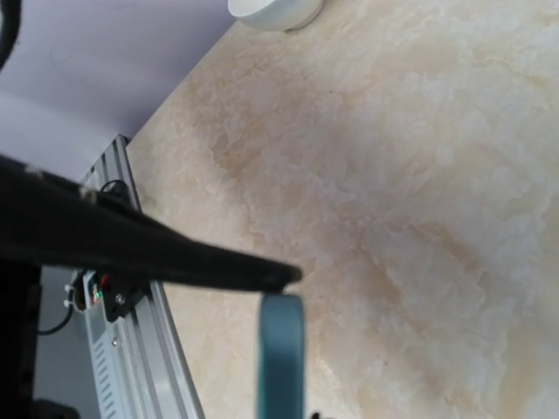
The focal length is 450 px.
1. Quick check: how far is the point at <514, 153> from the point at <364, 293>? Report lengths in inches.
5.4in
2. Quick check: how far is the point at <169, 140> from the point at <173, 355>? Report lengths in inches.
11.2in
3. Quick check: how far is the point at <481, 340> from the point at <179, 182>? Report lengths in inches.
14.4in
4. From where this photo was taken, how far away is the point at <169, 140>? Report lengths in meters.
0.563m
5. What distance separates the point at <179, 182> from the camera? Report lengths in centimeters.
50.5cm
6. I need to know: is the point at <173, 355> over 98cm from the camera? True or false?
false
